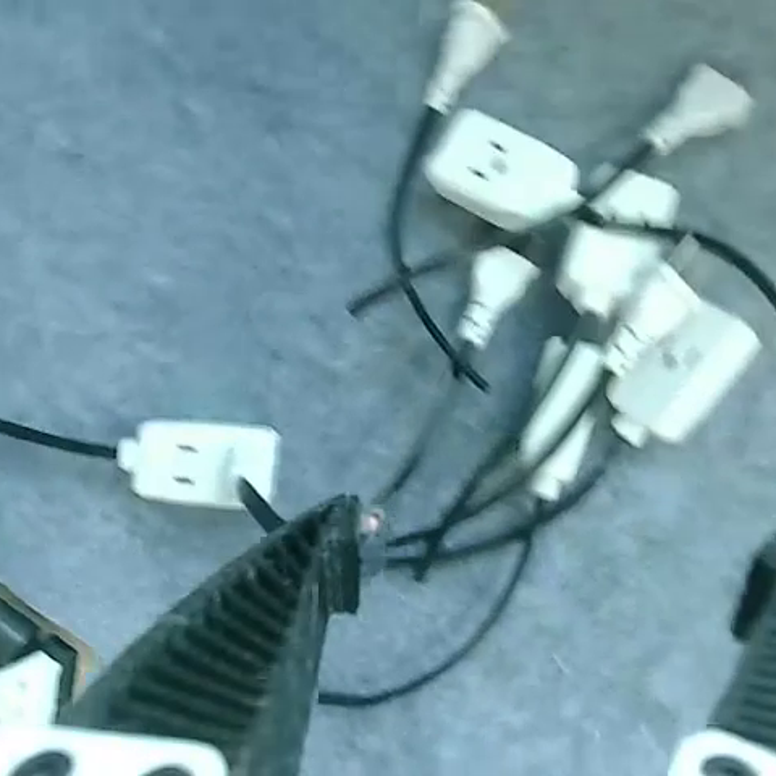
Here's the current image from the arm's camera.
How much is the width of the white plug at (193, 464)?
3.0 centimetres.
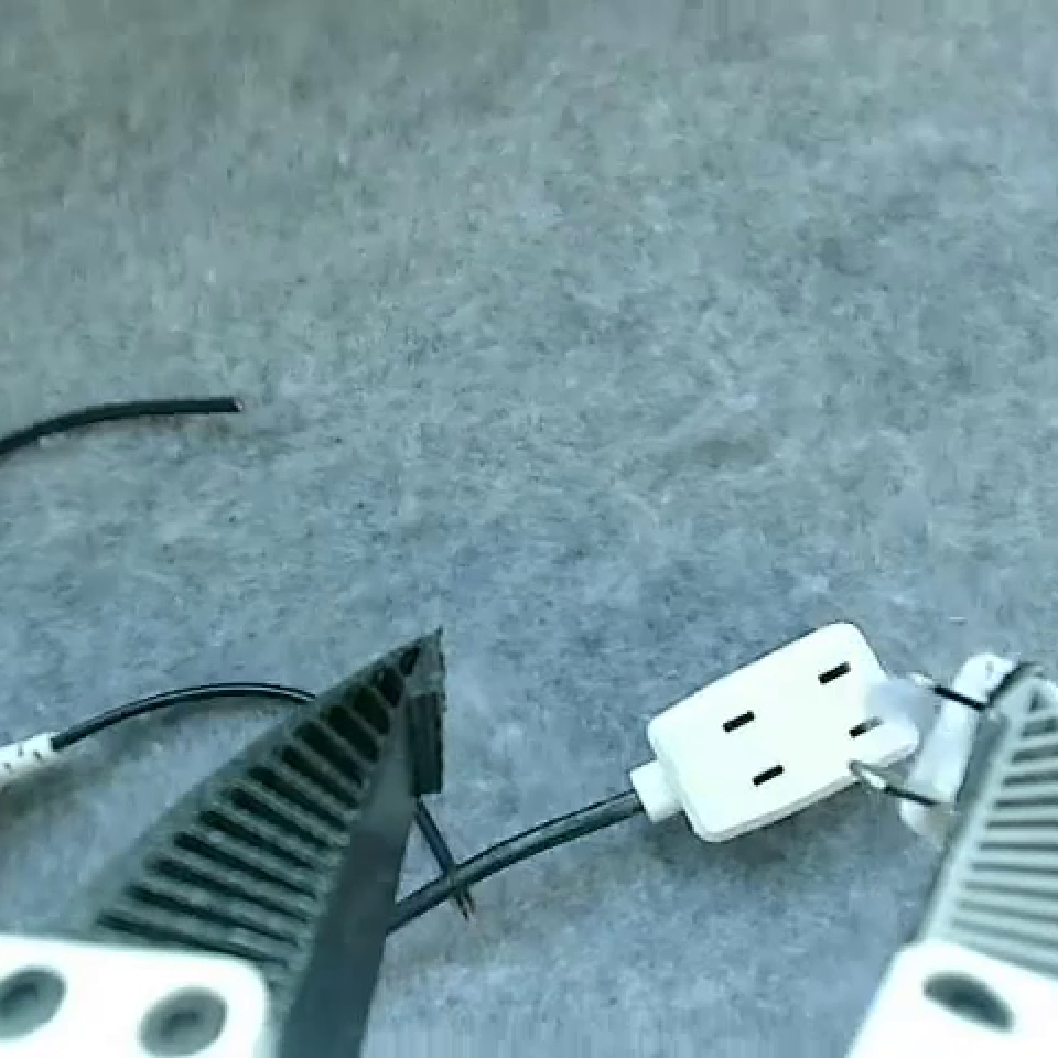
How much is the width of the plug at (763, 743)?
2.9 centimetres.
